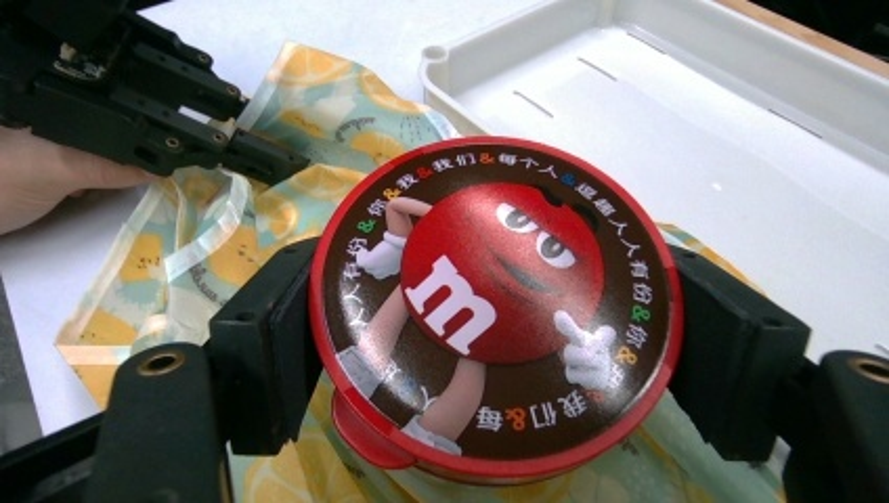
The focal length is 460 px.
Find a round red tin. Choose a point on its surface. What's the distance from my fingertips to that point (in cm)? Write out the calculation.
Where the fingertips would meet: at (479, 286), depth ≈ 11.2 cm
Round red tin: at (493, 302), depth ≈ 8.3 cm
Forward = object depth - fingertip depth = 8.3 - 11.2 = -2.9 cm
Right of the fingertips ≈ 0.0 cm
Down from the fingertips ≈ 0.1 cm
Straight-line distance = √(forward² + right² + down²) = √((-2.9)² + 0.0² + 0.1²) = 2.9 cm
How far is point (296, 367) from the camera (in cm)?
8.1
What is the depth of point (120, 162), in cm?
20.0
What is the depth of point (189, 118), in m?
0.21
